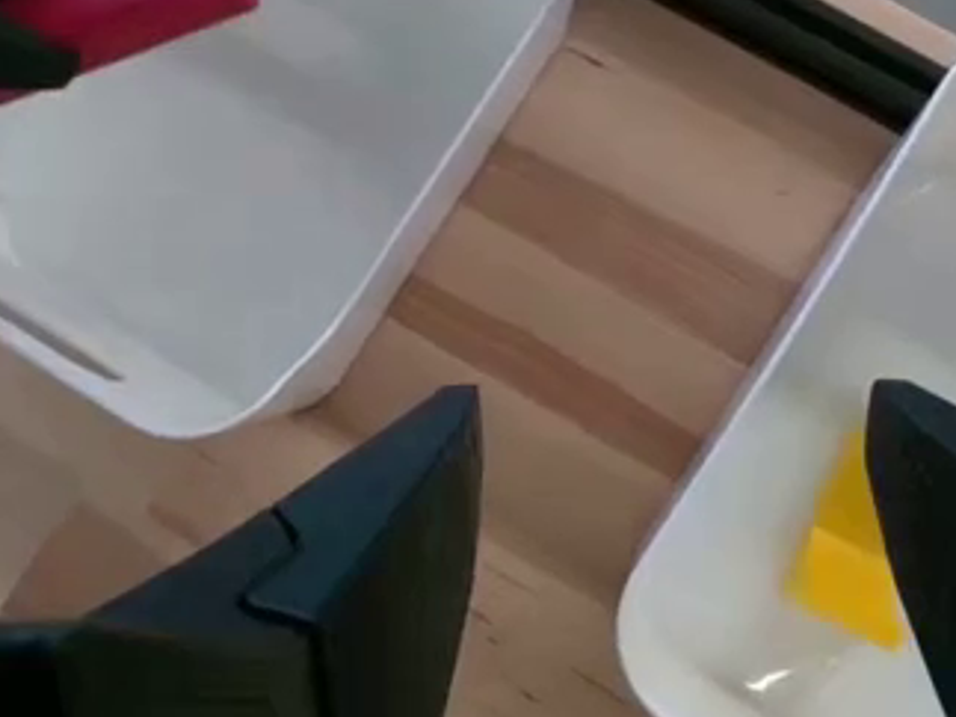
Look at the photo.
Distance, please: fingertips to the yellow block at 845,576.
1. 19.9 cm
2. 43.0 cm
1
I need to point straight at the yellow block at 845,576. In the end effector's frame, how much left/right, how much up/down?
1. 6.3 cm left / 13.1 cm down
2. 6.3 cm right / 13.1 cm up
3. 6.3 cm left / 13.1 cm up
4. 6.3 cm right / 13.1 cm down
4
